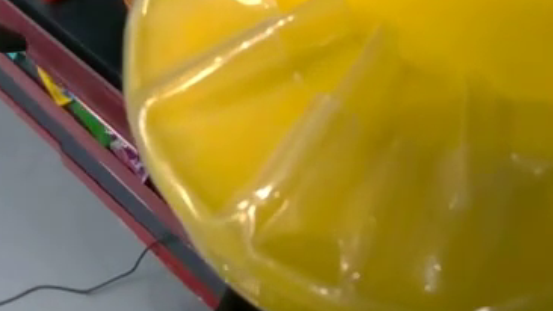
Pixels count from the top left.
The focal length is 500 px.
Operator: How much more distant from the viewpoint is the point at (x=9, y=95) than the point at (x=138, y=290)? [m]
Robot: 0.31 meters.
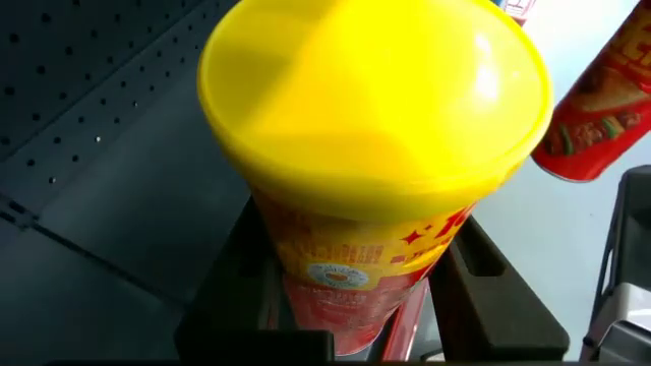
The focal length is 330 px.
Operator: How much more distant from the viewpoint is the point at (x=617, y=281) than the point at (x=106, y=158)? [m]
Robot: 0.10 meters.
